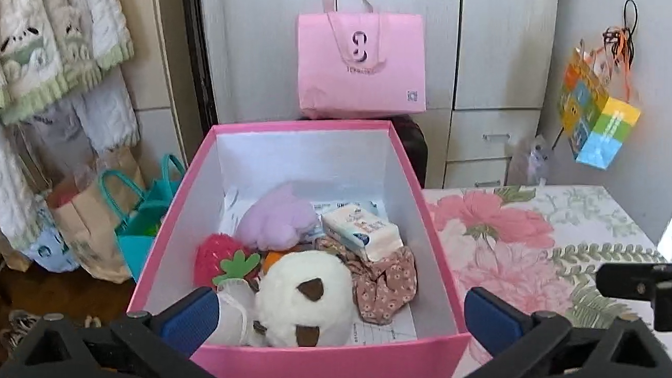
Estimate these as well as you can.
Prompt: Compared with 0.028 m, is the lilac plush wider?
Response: yes

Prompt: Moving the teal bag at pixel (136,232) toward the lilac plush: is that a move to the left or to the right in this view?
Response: right

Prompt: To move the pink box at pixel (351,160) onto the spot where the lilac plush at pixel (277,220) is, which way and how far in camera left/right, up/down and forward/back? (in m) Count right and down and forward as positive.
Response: -0.071, +0.065, -0.104

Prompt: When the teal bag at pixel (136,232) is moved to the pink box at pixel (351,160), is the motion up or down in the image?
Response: up

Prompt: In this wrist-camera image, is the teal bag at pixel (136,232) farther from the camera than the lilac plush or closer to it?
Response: farther

